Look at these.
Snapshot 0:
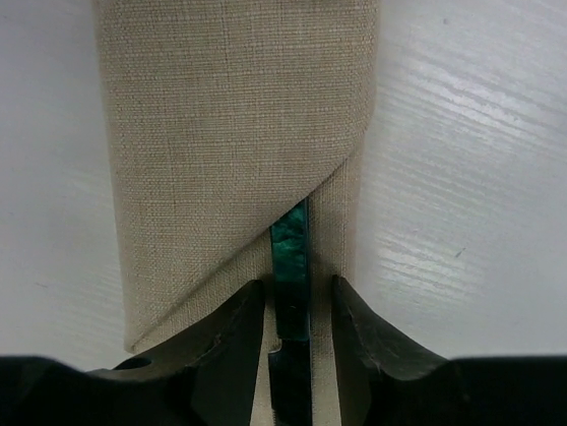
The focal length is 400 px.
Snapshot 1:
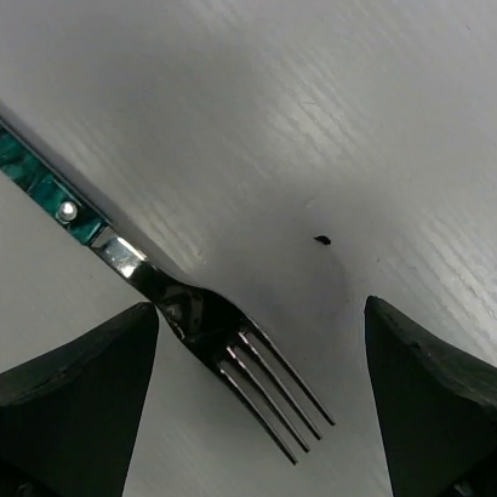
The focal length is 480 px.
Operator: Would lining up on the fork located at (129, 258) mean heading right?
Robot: no
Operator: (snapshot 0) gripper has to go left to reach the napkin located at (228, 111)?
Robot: yes
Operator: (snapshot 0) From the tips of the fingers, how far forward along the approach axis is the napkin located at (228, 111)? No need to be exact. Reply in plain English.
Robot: That'd be 3 cm.
